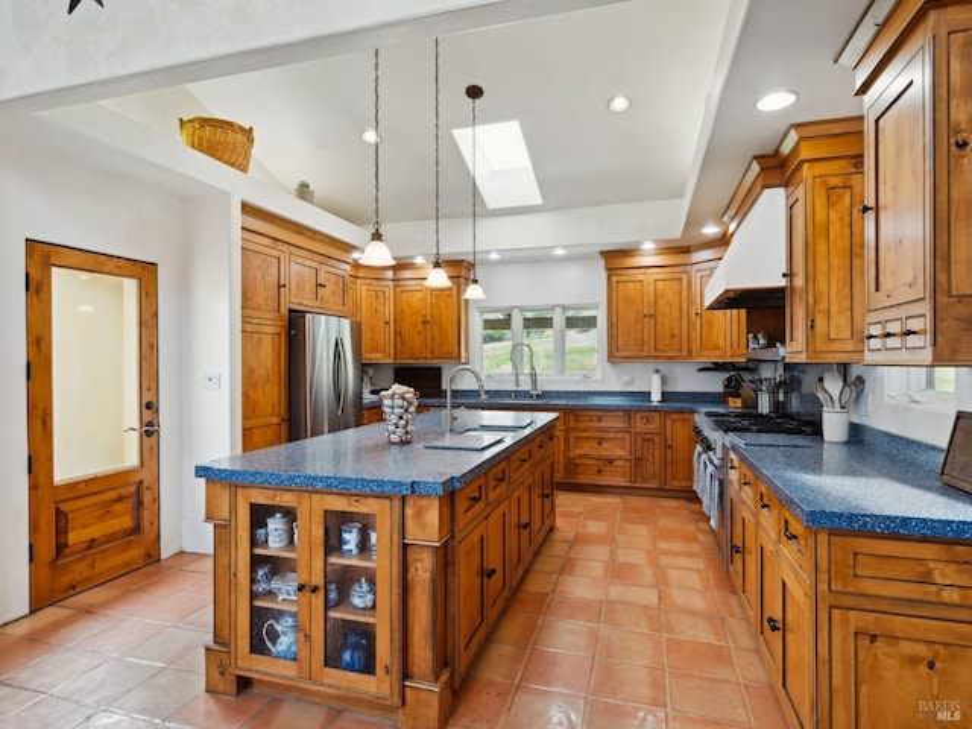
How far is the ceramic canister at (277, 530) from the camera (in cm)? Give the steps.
Edges: (279, 511), (279, 549)
Physical span ≈ 14.4 cm
Apparent span = 549 - 511 = 38 px
Focal length ≈ 520 px
Distance from the camera = focal length * physical span / apparent span = 520 * 14.4 / 38 = 197.1 cm
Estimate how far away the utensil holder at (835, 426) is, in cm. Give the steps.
Edges: (835, 408), (835, 443)
Physical span ≈ 18.3 cm
Apparent span = 443 - 408 = 35 px
Distance from the camera = focal length * physical span / apparent span = 520 * 18.3 / 35 = 271.9 cm
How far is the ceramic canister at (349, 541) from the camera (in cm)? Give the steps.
Edges: (351, 521), (351, 556)
Physical span ≈ 12.9 cm
Apparent span = 556 - 521 = 35 px
Distance from the camera = focal length * physical span / apparent span = 520 * 12.9 / 35 = 191.7 cm
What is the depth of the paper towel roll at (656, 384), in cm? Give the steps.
Edges: (656, 368), (656, 403)
Physical span ≈ 36.6 cm
Apparent span = 403 - 368 = 35 px
Distance from the camera = focal length * physical span / apparent span = 520 * 36.6 / 35 = 543.8 cm
